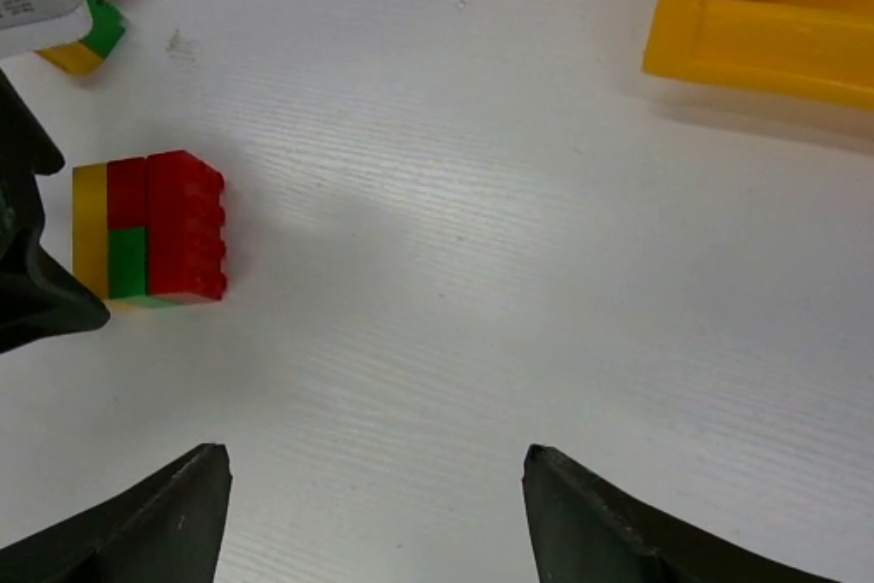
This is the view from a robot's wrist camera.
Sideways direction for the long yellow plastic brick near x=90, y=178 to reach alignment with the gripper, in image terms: right.
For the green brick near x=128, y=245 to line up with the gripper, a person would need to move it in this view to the right.
